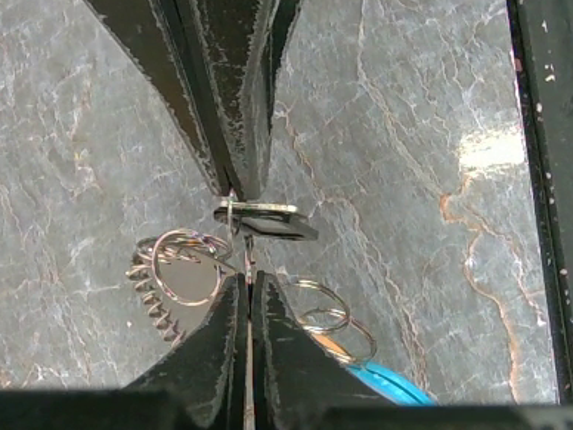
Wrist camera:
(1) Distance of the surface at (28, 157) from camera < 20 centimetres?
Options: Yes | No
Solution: No
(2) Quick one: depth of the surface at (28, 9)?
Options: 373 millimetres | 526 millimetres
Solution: 373 millimetres
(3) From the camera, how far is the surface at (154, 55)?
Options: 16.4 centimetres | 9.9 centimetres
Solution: 9.9 centimetres
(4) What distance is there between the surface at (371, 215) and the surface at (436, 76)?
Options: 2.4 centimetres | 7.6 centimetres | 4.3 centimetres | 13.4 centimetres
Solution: 7.6 centimetres
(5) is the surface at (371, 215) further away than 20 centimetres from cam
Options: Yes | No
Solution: Yes
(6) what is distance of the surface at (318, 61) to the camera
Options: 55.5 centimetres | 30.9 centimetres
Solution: 30.9 centimetres
